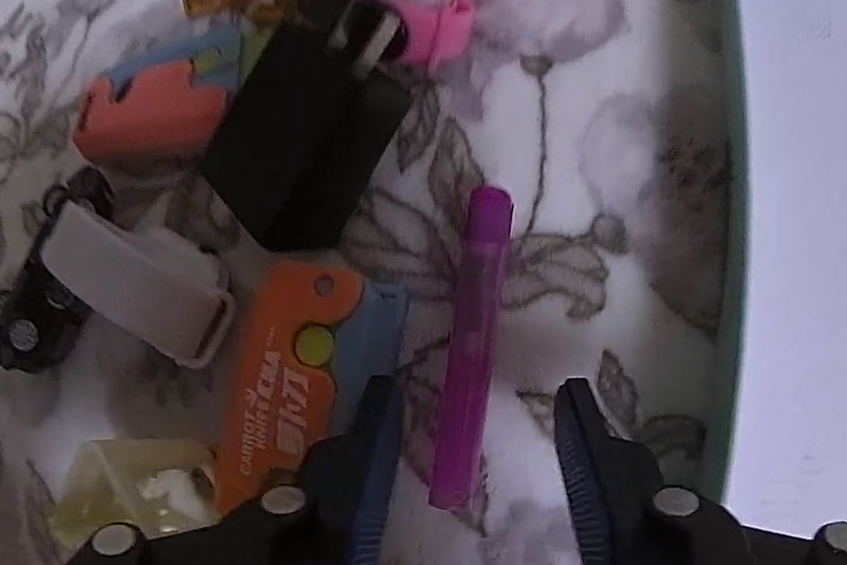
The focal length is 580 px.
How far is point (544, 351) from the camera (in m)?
0.148
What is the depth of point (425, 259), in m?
0.160
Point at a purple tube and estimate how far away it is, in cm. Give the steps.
Position in the image: (490, 209)
Edge pixels: (449, 510), (492, 186)
Apparent size = sqrt((492 - 449)^2 + (510 - 186)^2) = 327 px
Actual size: about 8.0 cm
Distance from the camera = focal length * actual size / apparent size = 580 * 8.0 / 327 = 14.2 cm
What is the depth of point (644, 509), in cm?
7.8
